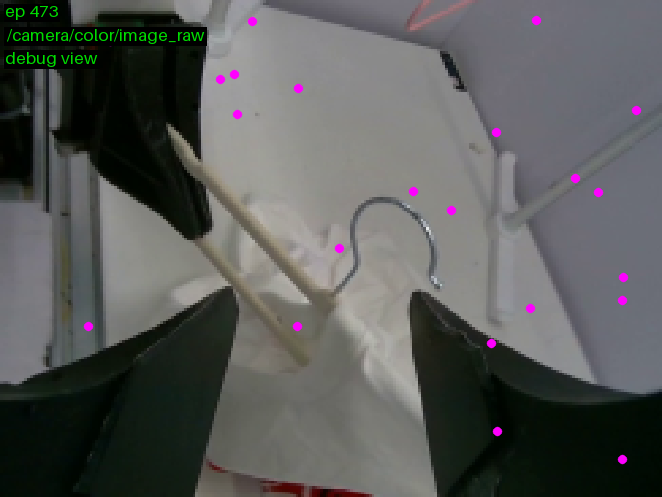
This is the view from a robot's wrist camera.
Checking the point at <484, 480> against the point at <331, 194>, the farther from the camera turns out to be the point at <331, 194>.
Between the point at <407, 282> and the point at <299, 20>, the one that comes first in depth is the point at <407, 282>.
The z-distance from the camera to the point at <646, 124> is 52.3 cm.
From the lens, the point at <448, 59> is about 93.4 cm away.
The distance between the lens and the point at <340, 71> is 76.1 cm.
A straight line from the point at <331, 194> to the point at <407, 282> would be 16.5 cm long.
